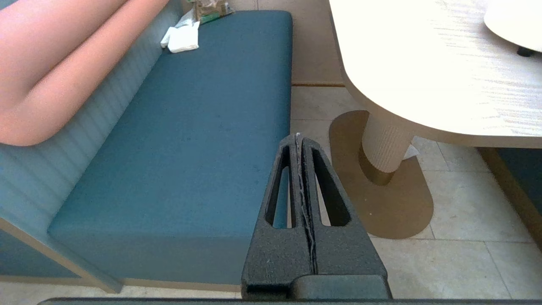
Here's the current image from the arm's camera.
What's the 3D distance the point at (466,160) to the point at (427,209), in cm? 37.3 centimetres
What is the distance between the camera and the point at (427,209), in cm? 107.6 centimetres
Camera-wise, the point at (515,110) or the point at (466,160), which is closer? the point at (515,110)
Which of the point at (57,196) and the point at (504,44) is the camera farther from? the point at (57,196)
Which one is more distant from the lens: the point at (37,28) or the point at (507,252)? the point at (507,252)
